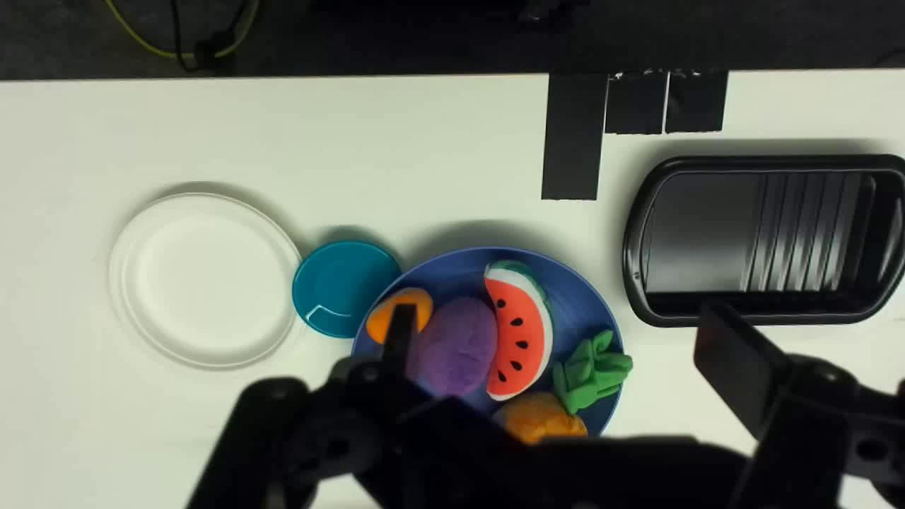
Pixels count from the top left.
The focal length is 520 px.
Prompt: Measure the purple plushie located at [454, 347] to the watermelon located at [513, 288], straight line.
Response: 6.9 centimeters

Prompt: Measure the width of the white plate located at [206, 256] from the image.
Response: 15.8 centimeters

Prompt: Please tell me the depth of the watermelon located at [513, 288] as seen from the camera.
Response: 43.2 centimeters

